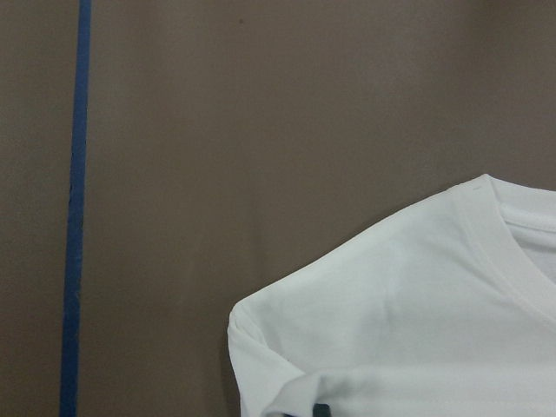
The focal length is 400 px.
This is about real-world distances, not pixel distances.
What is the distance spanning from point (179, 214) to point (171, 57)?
12.3cm

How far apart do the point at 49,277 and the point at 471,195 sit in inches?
10.59

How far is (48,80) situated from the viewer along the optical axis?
0.30 m

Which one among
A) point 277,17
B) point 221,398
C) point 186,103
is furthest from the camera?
point 277,17

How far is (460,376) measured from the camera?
8.77 inches

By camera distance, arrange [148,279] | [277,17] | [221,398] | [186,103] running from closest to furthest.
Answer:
[221,398]
[148,279]
[186,103]
[277,17]

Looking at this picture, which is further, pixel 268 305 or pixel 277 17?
pixel 277 17

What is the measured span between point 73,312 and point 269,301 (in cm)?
11.9

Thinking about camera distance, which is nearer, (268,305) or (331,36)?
(268,305)

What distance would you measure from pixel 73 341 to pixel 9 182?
0.12 meters

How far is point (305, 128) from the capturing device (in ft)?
0.92

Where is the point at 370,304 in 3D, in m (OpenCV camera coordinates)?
(0.054, 0.055, 0.236)

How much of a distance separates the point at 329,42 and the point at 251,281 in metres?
0.19

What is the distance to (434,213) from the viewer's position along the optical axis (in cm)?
25.1

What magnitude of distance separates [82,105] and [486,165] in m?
0.28

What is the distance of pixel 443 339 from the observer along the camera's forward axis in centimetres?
23.1

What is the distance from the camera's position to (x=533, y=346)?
22.8cm

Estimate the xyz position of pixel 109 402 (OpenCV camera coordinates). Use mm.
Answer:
(-96, 108, 227)

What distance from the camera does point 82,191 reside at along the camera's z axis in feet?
0.88

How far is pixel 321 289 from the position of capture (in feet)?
0.78

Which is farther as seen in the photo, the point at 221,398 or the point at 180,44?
the point at 180,44

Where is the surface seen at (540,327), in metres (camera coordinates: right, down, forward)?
(0.151, 0.067, 0.231)

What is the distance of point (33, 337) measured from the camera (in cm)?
23.9
